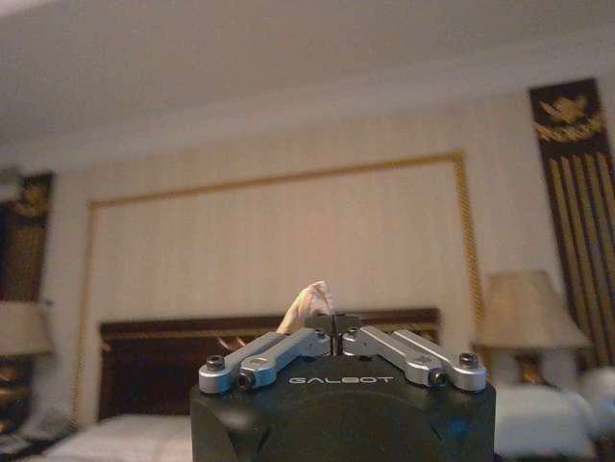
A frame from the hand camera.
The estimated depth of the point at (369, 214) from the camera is 2074 mm.
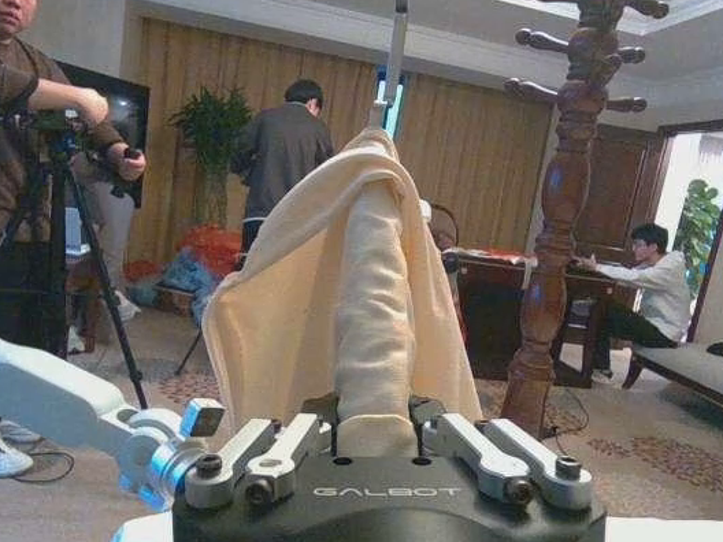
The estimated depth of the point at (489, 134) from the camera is 5382 mm.
